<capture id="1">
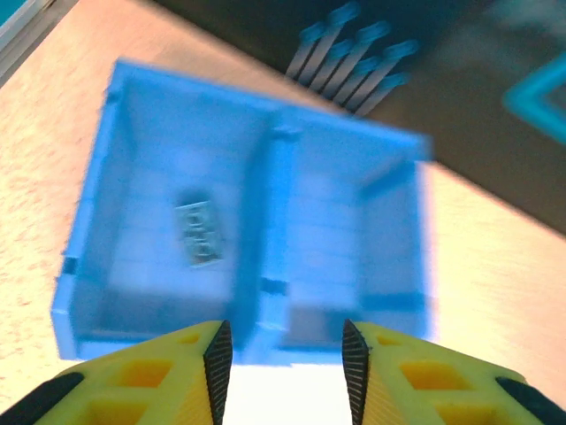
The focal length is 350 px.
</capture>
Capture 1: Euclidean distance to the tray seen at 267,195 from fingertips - 218 mm
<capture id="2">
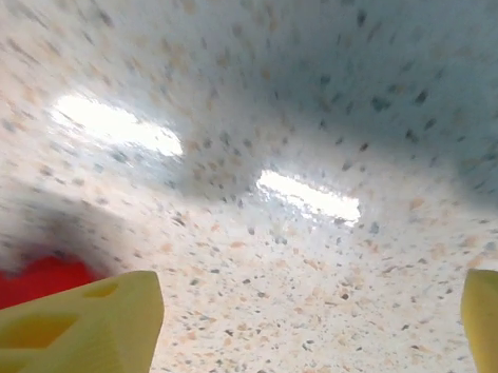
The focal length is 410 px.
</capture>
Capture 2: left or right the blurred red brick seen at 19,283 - left
